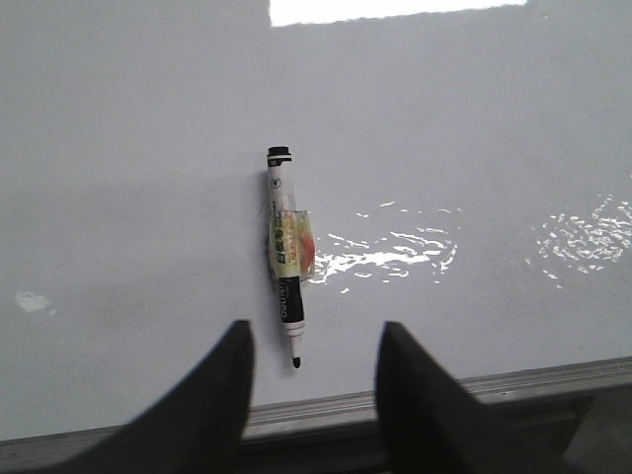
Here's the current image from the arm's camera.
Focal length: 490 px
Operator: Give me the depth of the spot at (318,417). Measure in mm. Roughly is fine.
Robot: 315 millimetres
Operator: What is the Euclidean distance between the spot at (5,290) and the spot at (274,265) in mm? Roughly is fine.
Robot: 163 millimetres
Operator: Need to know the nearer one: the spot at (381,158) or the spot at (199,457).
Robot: the spot at (199,457)
